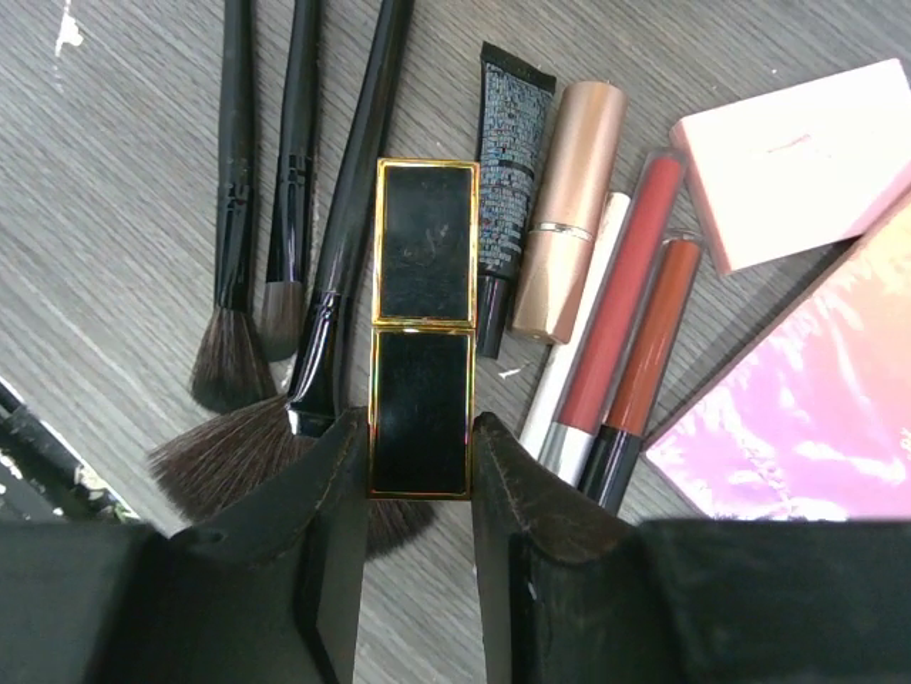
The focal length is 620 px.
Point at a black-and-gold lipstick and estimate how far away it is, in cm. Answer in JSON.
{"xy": [427, 191], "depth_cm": 13.5}
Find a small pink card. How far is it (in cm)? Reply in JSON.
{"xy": [809, 153], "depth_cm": 19.1}
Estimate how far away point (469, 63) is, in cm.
20.6
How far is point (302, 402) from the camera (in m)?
0.19
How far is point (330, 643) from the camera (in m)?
0.08
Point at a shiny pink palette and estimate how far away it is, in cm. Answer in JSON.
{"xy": [867, 419], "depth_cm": 17.4}
